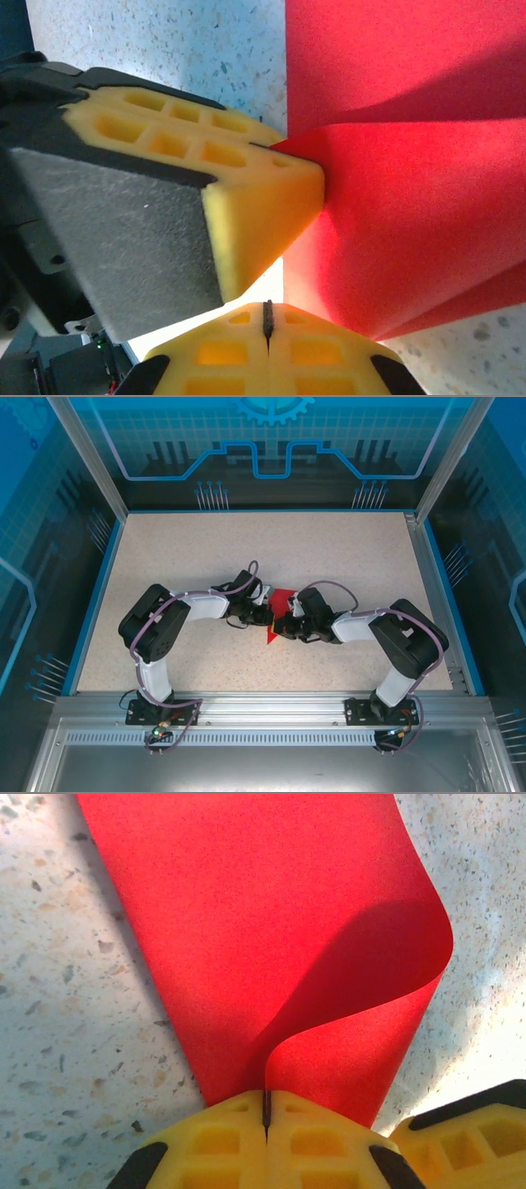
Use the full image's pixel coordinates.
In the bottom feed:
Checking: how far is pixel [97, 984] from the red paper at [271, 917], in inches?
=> Looks like 1.8 inches.
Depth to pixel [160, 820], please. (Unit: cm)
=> Looks like 6.9 centimetres.
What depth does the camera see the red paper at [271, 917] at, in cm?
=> Looks like 8.8 centimetres.
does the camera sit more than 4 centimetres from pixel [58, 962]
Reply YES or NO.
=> YES
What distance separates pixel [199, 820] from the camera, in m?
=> I'd estimate 0.074 metres.
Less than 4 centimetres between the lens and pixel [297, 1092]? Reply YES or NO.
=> NO
